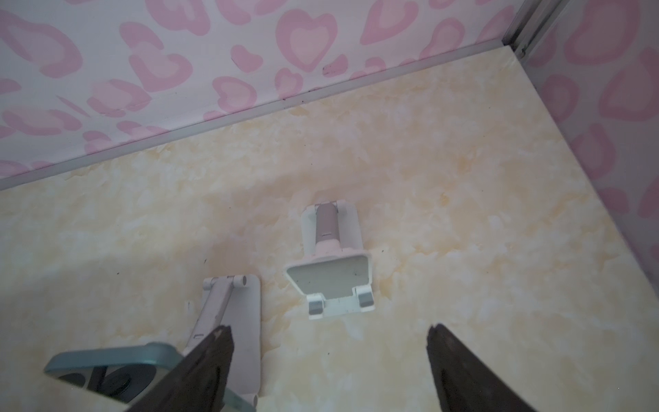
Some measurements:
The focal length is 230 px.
Input: What's the range from the camera to the spot at pixel (x=83, y=366)?
Output: Around 11.6 centimetres.
Input: what's the real distance the teal phone at pixel (x=107, y=360) to the empty white stand at pixel (x=331, y=282)
Output: Roughly 14.0 centimetres.
Input: closest to cam between the teal phone at pixel (x=107, y=360) and the empty white stand at pixel (x=331, y=282)?
Output: The teal phone.
Input: In this picture, how far from the camera is the spot at pixel (x=113, y=358)?
Output: Estimated at 11.6 centimetres.
Input: Depth of the spot at pixel (x=547, y=394) from the viewer?
Output: Looks like 20.5 centimetres.
Input: Check whether the distance from the camera to the spot at pixel (x=160, y=252) is below 40 centimetres.
Output: Yes.
Input: What distance separates the spot at pixel (x=430, y=181) from the camera?
Output: Roughly 27.0 centimetres from the viewpoint.
Input: Report the point-to-point distance between the spot at pixel (x=160, y=252) and the spot at pixel (x=430, y=181).
Output: Close to 33.7 centimetres.
